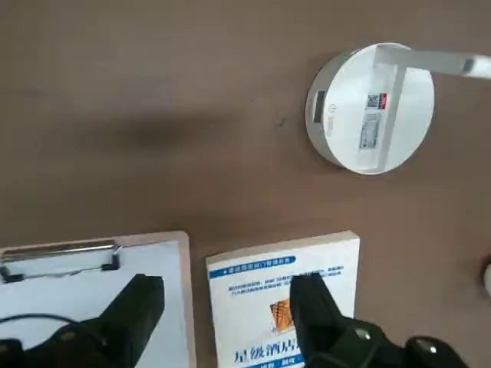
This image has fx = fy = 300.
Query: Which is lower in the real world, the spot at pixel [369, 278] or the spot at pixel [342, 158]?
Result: spot at pixel [369, 278]
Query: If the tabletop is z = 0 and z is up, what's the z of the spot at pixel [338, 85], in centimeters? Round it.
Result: 4
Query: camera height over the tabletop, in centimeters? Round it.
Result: 27
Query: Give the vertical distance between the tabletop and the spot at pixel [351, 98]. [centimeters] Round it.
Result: 4
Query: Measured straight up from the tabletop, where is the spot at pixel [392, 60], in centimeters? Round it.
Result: 6
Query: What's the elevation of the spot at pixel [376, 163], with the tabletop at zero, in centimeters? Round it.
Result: 3
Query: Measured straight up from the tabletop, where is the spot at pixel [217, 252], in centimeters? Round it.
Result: 0
